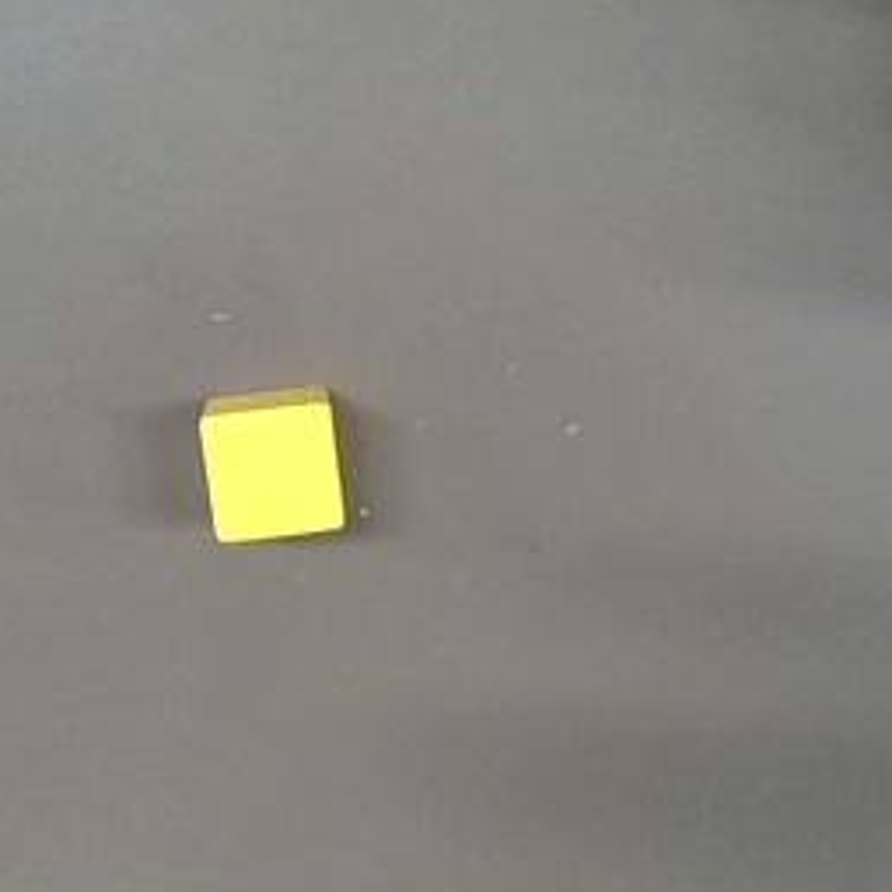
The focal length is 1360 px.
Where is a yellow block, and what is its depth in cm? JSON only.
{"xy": [267, 442], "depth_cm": 50.8}
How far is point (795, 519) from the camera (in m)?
0.57
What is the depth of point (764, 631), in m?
0.58
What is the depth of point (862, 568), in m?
0.57
